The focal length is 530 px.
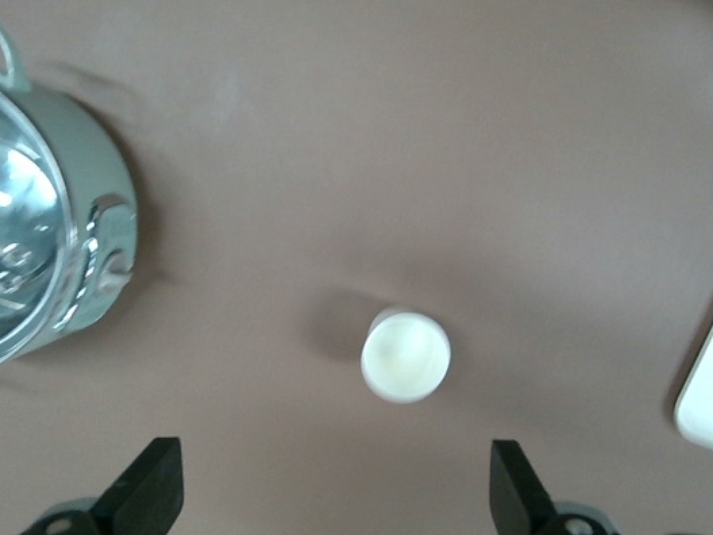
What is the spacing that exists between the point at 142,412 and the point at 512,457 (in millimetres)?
499

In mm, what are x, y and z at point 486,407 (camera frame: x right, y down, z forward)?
(140, 150, 558)

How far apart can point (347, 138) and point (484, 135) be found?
5.32 inches

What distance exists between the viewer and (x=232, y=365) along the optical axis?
1.779 ft

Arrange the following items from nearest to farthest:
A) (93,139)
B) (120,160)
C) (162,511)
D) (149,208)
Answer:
(162,511) < (93,139) < (120,160) < (149,208)

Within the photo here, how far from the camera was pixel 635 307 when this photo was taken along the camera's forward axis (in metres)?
0.55

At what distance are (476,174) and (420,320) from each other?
16.4 cm

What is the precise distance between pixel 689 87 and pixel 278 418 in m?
0.54

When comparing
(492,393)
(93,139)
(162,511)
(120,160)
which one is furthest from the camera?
(492,393)

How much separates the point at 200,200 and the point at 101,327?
0.16m

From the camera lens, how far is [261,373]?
0.54m

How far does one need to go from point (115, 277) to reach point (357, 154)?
24.6cm

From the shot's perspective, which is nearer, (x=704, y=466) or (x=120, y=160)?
(x=120, y=160)

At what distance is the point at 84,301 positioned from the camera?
0.42 meters

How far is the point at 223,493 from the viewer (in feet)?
1.84

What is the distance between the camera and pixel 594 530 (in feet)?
0.33

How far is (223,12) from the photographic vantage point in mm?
492

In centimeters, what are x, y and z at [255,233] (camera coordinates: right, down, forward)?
(-10.0, -3.4, 52.4)

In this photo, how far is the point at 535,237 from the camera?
53.3 cm

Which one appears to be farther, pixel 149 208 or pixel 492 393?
pixel 492 393

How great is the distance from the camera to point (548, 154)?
52.1 centimetres

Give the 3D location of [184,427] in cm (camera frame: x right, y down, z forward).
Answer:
(-18.0, 16.8, 55.0)

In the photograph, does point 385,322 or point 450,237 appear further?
point 450,237
